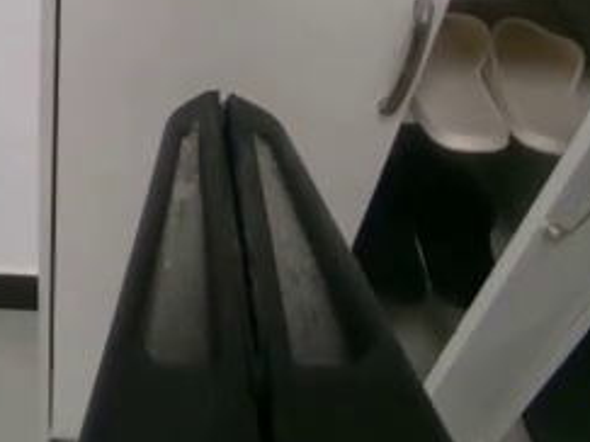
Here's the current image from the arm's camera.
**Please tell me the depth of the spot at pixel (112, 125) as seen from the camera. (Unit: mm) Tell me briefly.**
The spot at pixel (112, 125) appears at a camera distance of 581 millimetres.

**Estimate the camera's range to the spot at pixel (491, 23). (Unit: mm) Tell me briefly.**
In this image, the depth of the spot at pixel (491, 23) is roughly 904 millimetres.

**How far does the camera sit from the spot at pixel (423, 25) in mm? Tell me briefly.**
The z-distance from the camera to the spot at pixel (423, 25) is 564 millimetres.

